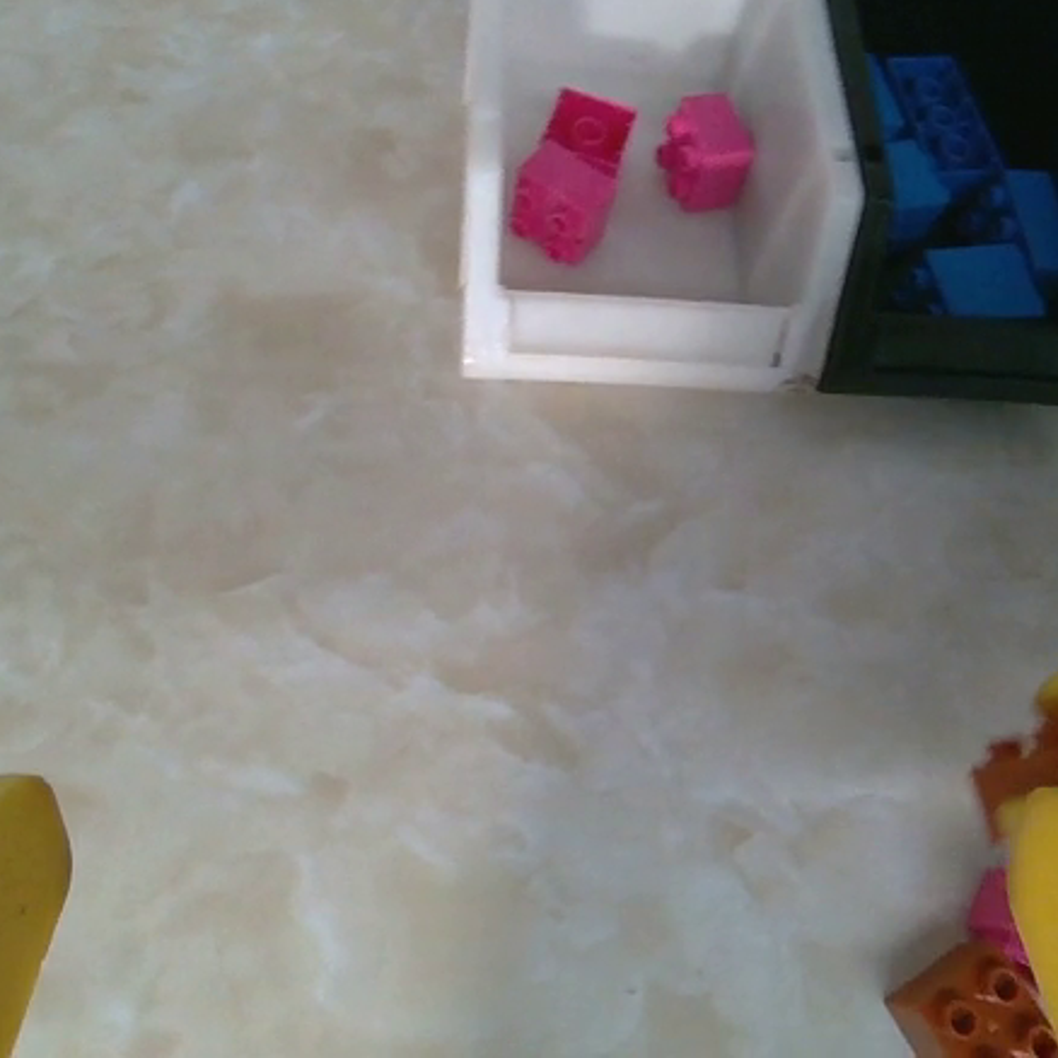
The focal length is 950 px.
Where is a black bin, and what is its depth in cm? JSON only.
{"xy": [1015, 1], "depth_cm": 37.6}
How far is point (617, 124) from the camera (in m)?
0.365
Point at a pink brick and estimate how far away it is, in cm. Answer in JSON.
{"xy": [564, 199], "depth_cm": 33.7}
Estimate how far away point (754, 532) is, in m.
0.329
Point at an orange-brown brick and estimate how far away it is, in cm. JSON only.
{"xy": [967, 1008], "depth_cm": 25.5}
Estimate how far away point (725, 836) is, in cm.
28.7
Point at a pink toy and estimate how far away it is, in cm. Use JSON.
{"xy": [708, 150], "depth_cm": 35.5}
